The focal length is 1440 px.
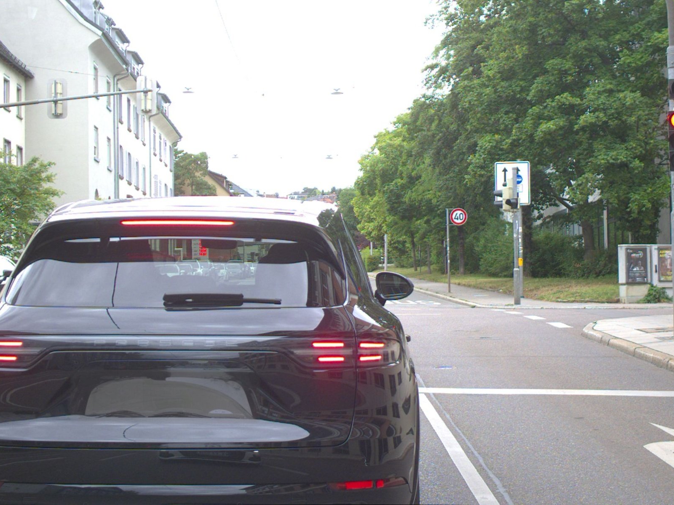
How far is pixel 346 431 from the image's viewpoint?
17.3ft

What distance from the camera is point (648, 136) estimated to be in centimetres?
4047

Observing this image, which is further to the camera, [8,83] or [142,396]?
[8,83]

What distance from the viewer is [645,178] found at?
4134 centimetres

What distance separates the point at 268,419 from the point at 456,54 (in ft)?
193

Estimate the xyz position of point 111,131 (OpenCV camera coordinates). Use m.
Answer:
(-11.18, -5.95, 71.54)

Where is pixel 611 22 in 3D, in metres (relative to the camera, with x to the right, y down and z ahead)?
(8.29, -6.92, 43.56)

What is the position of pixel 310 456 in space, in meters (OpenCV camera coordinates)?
(-0.10, 0.75, 5.32)

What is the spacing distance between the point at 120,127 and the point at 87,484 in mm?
70209

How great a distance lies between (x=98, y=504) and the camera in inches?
205

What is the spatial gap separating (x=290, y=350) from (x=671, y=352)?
13.2 meters

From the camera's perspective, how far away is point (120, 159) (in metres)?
73.9

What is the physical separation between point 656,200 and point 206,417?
35921 millimetres

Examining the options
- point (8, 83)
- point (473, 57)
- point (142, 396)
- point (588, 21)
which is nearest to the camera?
point (142, 396)

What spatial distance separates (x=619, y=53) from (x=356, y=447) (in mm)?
38355

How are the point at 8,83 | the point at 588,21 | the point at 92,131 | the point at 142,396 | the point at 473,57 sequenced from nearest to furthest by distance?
the point at 142,396
the point at 588,21
the point at 473,57
the point at 8,83
the point at 92,131

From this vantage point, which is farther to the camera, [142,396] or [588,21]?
[588,21]

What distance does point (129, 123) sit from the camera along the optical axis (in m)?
77.3

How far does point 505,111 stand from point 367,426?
40.1 meters

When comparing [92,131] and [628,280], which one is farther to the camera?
[92,131]

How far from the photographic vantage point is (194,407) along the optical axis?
5.39 m

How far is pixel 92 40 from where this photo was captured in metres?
68.7

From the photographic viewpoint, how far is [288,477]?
5302 mm
